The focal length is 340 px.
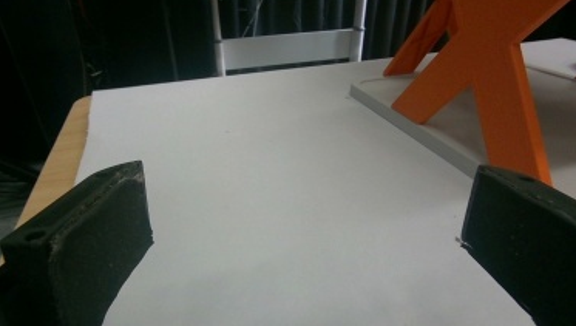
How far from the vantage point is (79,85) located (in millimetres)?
1298

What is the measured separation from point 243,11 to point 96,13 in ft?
3.03

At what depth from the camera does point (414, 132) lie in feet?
0.91

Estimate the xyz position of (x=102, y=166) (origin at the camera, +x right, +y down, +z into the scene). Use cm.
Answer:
(-13.7, 0.2, 24.2)

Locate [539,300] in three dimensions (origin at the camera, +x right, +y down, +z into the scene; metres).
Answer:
(0.054, 0.030, 0.074)

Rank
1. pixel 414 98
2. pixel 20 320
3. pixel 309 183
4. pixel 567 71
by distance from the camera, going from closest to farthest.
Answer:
pixel 20 320 → pixel 309 183 → pixel 414 98 → pixel 567 71

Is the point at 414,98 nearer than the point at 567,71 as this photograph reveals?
Yes

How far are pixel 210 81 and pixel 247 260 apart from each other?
29.4 cm

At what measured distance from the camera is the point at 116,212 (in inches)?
2.96

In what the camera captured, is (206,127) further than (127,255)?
Yes

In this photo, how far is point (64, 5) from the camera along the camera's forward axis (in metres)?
1.20

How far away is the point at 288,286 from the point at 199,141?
0.524 feet

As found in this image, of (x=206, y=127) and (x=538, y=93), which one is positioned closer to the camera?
(x=206, y=127)

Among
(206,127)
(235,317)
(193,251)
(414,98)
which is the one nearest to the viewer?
(235,317)

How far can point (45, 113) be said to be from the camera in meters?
1.23

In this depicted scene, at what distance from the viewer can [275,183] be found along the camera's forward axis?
0.742 ft

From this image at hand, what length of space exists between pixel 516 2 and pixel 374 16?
10.098ft

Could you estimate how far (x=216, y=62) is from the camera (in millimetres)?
1698

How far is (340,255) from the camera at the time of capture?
0.17 metres

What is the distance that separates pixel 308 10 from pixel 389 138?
2.49 meters

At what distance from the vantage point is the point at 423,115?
266mm

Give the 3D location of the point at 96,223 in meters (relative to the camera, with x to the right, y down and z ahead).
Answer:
(-0.040, 0.013, 0.068)

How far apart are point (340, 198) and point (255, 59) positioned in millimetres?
1638
